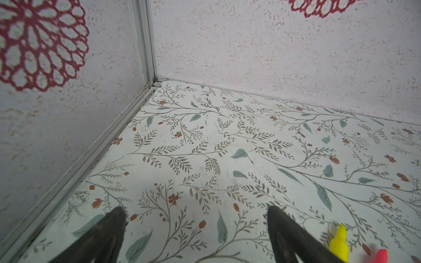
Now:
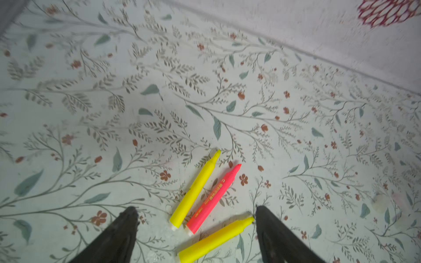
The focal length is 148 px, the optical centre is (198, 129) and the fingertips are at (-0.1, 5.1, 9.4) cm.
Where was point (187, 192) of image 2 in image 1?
out of view
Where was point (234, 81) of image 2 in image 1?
[319, 146]
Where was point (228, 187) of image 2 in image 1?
out of view
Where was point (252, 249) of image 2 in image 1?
out of view
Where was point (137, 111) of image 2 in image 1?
[232, 173]
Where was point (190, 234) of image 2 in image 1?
out of view
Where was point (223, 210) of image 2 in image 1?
out of view
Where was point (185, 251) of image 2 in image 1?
out of view
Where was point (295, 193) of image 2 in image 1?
out of view
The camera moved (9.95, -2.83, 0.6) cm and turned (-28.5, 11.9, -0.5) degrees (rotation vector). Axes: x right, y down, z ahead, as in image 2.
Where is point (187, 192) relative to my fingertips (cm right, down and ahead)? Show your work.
Same point in image 1: out of view, so can't triangulate
Depth ≈ 21.0 cm
Right of the camera ≈ -1.5 cm
Down from the camera ≈ 8.3 cm
Offset = (right, down, depth) − fingertips = (-1.5, 8.3, 21.0) − (-0.1, 5.1, 9.4) = (-1.4, 3.2, 11.6) cm
If I closed now, would that point be between the fingertips? no
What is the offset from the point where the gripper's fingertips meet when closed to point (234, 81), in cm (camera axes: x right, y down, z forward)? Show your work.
Same point in image 1: (319, 146)
Lens distortion: small
Without the rotation = (319, 146) rotated by (28.5, -11.9, 0.5) degrees = (280, 73)
Shift in x = 280 − 234 = 46 px
Pixels from centre = 280 − 198 = 82 px
Depth = (focal length × move right − pixels from centre × move ahead) ÷ shift = (148 × 9.95 − 82 × 0.6) ÷ 46 = (1472.6 − 49.2) ÷ 46 = 1423.4 ÷ 46 = 30.9 cm
Right of the camera ≈ 7.6 cm
Down from the camera ≈ -9.5 cm
Offset = (right, down, depth) − fingertips = (7.6, -9.5, 30.9) − (-0.1, 5.1, 9.4) = (7.7, -14.6, 21.5) cm
If I closed now, would that point be between the fingertips? no
